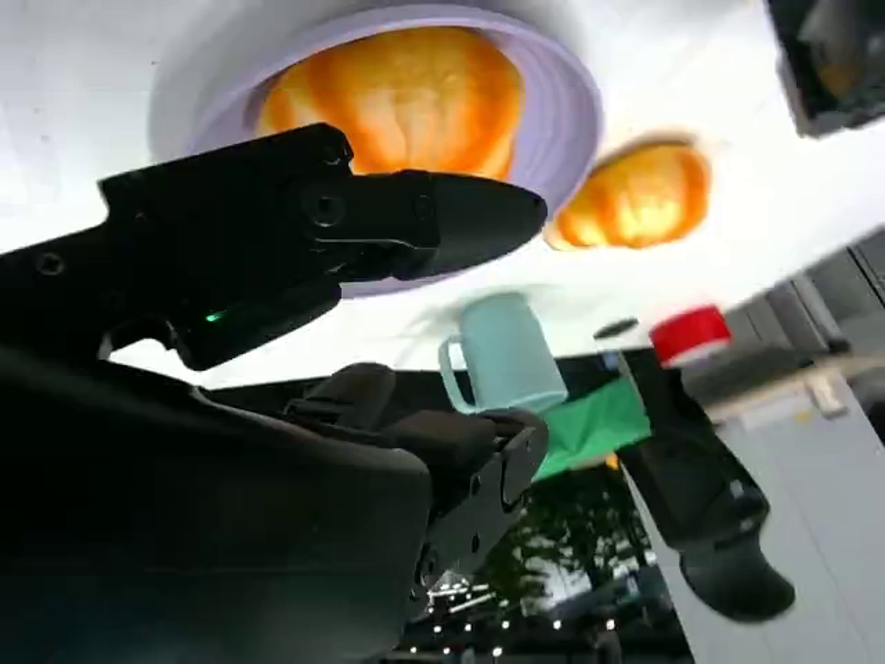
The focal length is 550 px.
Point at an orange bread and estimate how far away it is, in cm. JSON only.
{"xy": [422, 97], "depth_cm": 18.5}
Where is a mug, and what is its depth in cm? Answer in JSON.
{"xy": [512, 365], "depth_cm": 44.6}
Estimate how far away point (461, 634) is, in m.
4.737
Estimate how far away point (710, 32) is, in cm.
24.6
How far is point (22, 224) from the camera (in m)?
0.239
